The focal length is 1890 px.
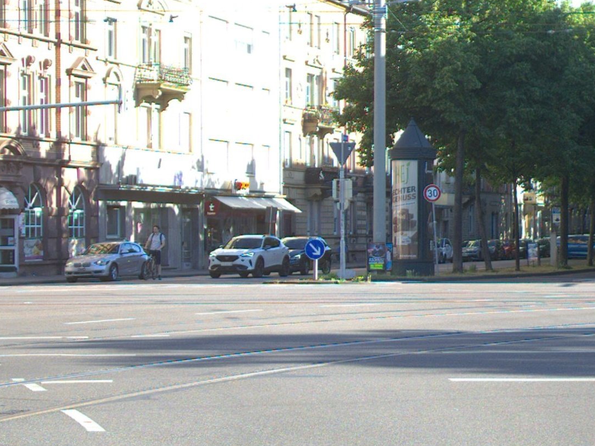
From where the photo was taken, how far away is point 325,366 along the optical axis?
18.3 meters

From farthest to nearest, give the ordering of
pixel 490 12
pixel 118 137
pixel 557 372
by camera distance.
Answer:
pixel 118 137
pixel 490 12
pixel 557 372

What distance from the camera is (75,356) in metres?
19.7

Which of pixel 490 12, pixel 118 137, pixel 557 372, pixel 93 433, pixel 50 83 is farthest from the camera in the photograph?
pixel 118 137

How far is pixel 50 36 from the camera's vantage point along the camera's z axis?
72.0m

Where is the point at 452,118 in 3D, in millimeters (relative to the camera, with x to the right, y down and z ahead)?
(5730, -3846, 69513)

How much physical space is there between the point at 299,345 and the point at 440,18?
1852 inches

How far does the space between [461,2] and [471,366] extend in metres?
50.8

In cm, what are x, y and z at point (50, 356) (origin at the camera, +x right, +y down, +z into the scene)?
(-255, 137, 1958)

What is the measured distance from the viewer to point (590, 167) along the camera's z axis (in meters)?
78.7

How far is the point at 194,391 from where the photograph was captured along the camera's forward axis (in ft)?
51.8

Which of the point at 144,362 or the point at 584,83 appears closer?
the point at 144,362

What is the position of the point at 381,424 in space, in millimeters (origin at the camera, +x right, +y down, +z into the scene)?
(597, 1421, 13363)

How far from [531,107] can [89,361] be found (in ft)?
167

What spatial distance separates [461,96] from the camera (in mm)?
67405

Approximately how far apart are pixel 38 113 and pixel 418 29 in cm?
1467

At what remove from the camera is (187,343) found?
836 inches

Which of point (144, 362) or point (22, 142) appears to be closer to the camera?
point (144, 362)

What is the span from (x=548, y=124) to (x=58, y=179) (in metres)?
18.8

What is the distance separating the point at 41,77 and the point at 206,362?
53907 mm

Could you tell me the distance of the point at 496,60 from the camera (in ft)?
221

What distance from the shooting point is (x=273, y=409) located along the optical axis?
14.4 m
